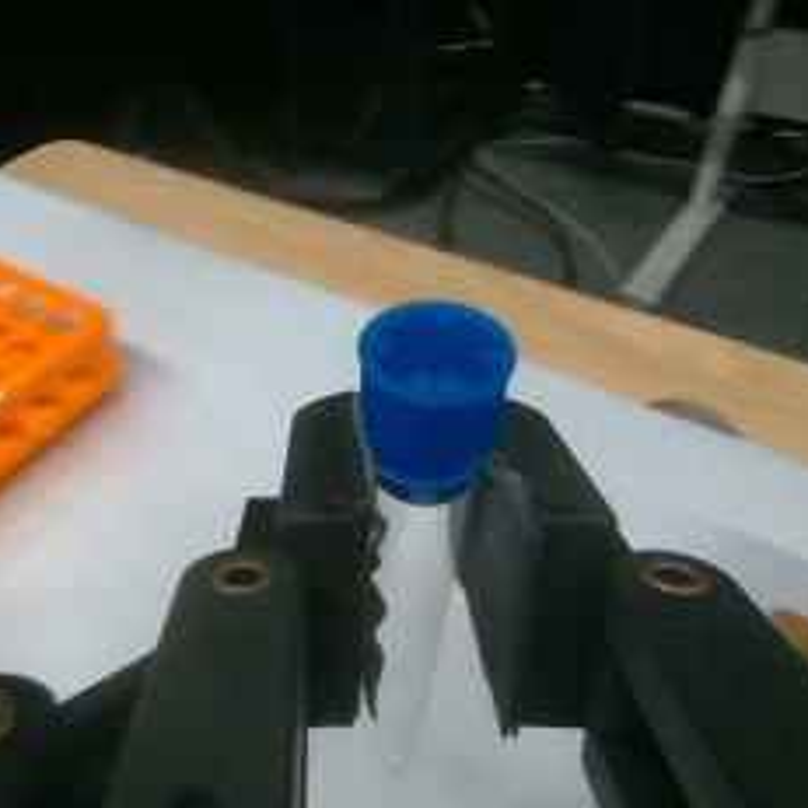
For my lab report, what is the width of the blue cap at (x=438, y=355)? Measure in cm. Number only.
1.3

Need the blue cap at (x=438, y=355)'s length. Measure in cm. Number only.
1.9

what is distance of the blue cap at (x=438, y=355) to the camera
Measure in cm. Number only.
7.4

